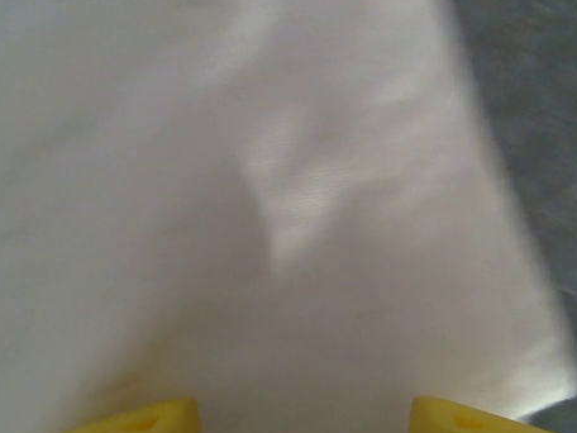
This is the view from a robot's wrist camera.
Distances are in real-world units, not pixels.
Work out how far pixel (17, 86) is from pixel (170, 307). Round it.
2 inches.
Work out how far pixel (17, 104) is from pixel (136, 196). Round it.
1 inch.
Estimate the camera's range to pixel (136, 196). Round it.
4 inches.
